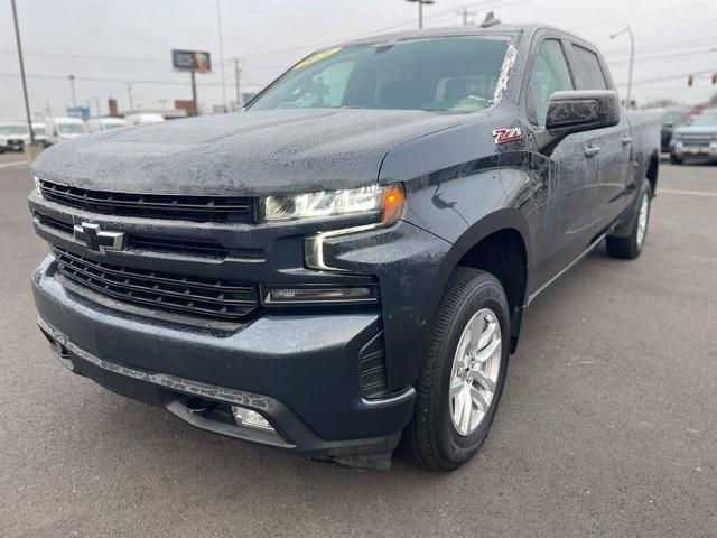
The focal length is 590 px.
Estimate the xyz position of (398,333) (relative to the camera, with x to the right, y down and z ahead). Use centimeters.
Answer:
(13, 20, 189)

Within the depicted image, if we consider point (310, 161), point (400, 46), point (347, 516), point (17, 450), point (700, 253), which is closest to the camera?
point (310, 161)

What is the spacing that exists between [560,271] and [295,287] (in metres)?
2.29

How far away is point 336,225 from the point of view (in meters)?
1.82

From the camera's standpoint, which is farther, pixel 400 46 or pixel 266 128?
pixel 400 46

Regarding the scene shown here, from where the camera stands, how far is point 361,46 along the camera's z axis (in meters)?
3.61

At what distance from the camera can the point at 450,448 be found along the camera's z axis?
7.54 ft

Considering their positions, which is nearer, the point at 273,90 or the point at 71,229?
the point at 71,229

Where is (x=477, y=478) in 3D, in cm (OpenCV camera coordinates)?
(48, 85, 241)

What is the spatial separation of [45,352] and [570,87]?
141 inches

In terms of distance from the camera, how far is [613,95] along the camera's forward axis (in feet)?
8.96

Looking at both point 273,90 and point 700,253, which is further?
point 700,253

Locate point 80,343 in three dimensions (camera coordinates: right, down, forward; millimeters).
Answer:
(-1038, 278, 2217)

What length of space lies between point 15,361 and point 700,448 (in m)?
3.65

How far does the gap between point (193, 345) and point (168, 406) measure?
0.31 metres

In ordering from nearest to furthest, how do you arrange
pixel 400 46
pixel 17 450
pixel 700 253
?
pixel 17 450 < pixel 400 46 < pixel 700 253

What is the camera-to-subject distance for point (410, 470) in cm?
245

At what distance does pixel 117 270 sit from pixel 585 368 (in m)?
2.59

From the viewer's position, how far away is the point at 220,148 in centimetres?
200

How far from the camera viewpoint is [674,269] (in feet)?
18.2

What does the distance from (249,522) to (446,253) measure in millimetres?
1207

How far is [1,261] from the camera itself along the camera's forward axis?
235 inches

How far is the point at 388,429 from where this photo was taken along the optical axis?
198cm
